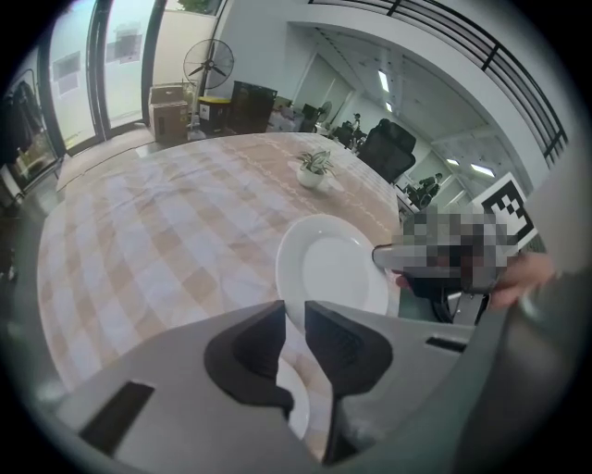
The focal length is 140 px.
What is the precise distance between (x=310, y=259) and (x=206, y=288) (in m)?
0.12

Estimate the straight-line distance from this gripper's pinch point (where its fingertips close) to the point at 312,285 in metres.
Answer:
0.02

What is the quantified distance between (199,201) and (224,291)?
13.9cm

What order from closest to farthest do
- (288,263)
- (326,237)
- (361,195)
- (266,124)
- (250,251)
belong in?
(288,263)
(326,237)
(250,251)
(361,195)
(266,124)

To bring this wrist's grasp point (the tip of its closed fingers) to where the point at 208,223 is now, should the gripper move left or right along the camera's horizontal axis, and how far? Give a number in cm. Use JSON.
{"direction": "left", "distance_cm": 12.2}

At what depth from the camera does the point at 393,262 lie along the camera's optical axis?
0.456 ft

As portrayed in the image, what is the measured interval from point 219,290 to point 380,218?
0.44m

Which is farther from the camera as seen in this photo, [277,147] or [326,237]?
[277,147]

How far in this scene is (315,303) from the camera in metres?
0.10

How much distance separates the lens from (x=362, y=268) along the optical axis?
0.14m

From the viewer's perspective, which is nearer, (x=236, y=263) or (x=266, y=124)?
(x=236, y=263)

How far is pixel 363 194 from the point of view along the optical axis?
426mm

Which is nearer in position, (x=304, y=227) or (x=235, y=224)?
(x=304, y=227)

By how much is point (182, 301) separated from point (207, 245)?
0.07m

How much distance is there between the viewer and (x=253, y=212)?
21.3 centimetres

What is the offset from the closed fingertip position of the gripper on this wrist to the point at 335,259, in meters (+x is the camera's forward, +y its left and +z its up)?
(0.032, -0.038, 0.024)

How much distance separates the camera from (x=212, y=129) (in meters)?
1.69

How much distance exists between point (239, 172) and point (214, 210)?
0.370 ft

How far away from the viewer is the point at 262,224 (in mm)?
206

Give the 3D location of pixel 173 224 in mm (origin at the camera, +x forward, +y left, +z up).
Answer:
(151, 157, 11)

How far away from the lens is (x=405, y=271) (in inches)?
5.15

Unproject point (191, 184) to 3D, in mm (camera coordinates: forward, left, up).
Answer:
(196, 170, 80)

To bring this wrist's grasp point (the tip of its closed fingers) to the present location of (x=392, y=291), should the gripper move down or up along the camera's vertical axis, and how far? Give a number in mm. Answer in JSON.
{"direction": "down", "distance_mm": 65}

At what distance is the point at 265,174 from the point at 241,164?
57mm

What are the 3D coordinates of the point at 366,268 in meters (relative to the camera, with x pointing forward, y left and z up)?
(0.146, -0.086, -0.041)

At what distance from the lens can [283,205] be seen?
0.25 meters

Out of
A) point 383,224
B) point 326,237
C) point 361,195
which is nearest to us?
point 326,237
